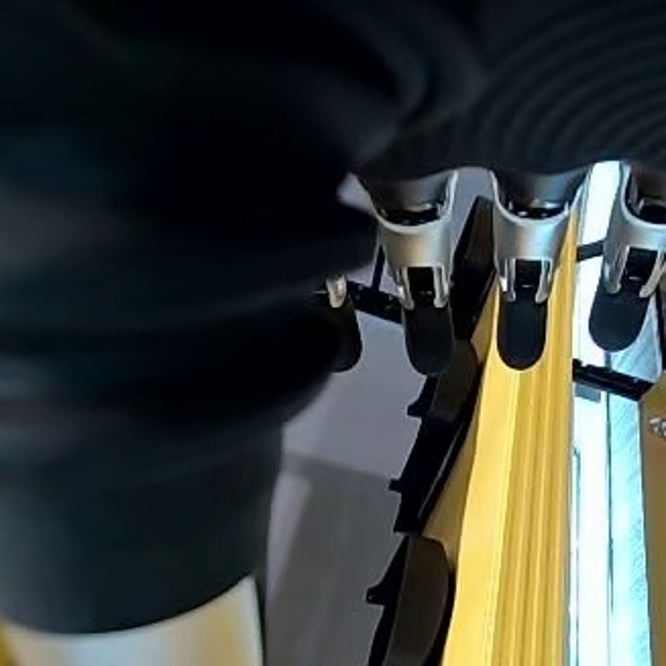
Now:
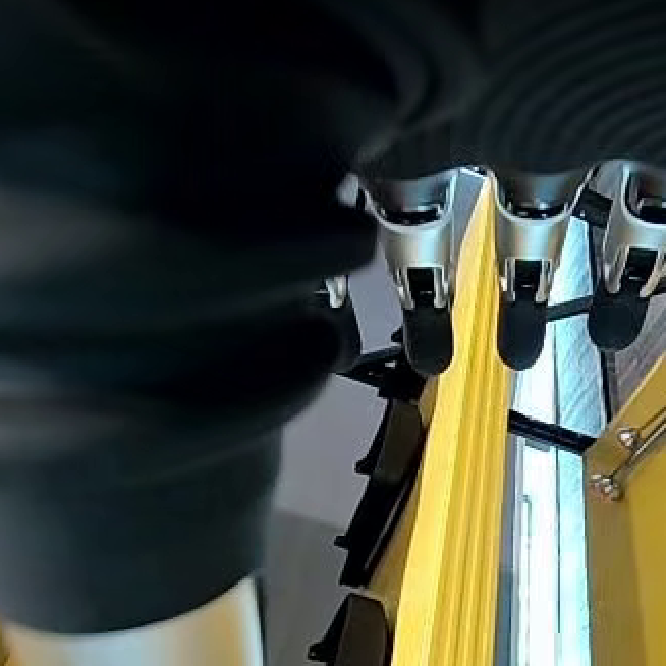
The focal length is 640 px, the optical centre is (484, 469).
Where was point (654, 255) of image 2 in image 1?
on the gripper
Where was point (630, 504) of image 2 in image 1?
out of view
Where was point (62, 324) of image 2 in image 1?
on the gripper
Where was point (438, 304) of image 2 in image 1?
on the gripper
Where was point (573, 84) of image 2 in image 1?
on the gripper
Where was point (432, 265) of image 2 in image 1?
on the gripper
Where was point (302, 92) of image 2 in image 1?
on the gripper
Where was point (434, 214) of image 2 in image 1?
on the gripper
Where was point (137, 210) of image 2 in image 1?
on the gripper
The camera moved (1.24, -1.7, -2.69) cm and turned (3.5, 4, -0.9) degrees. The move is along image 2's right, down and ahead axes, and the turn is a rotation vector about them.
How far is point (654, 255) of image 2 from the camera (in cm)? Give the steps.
In image 1: it moves with the camera, so can't triangulate
Depth ≈ 13.9 cm
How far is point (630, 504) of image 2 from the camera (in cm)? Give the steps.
In image 1: out of view, so can't triangulate
Depth ≈ 80.7 cm
